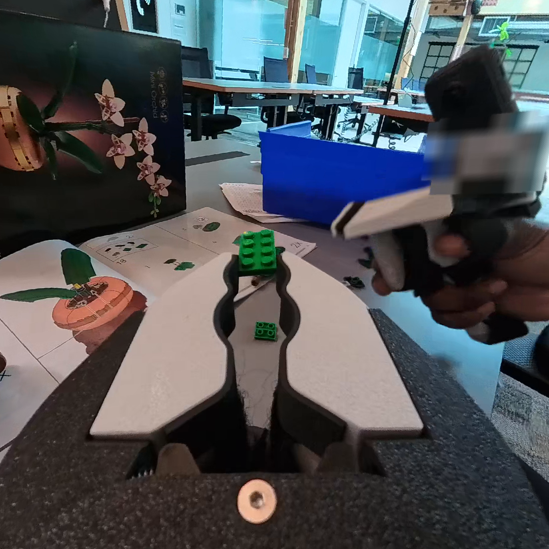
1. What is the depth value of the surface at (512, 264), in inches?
Roughly 8.0 inches.
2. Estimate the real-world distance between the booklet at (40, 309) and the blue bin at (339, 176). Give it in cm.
Best guess: 32.9 centimeters.
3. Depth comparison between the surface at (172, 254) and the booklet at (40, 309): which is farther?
It's the surface at (172, 254).
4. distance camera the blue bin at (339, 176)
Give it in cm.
About 38.9 centimeters from the camera.
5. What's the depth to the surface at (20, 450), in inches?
Maybe 2.3 inches.
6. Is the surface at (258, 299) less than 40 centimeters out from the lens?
yep
